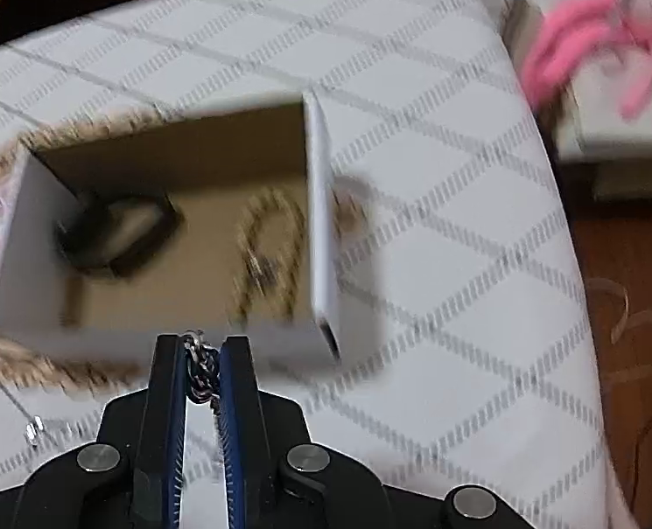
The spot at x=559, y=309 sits 27.5 cm from the camera.
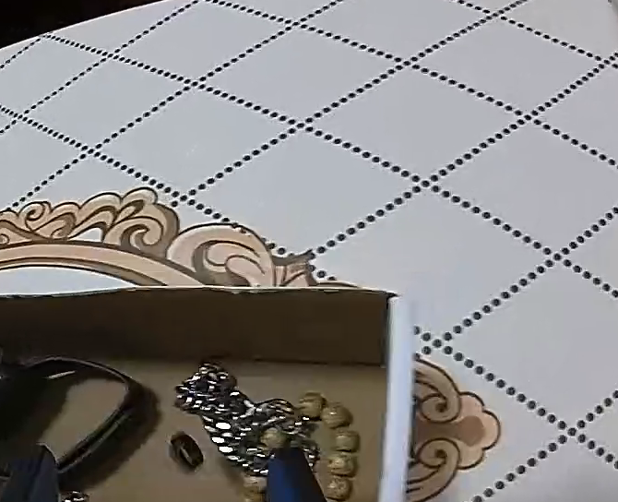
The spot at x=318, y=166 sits 24.8 cm from the camera.
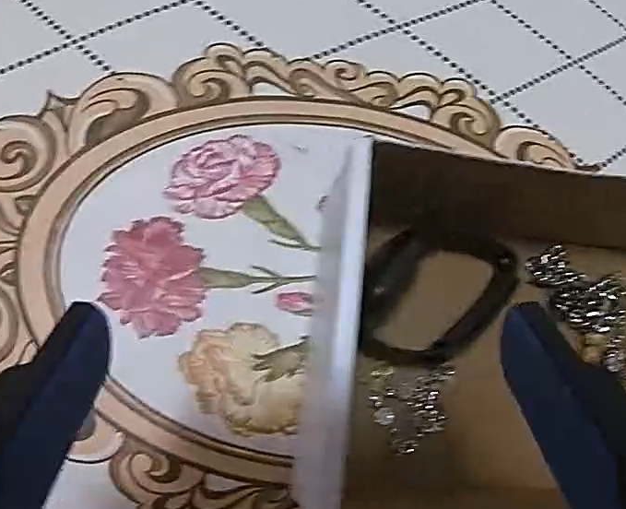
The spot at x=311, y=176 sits 24.3 cm from the camera.
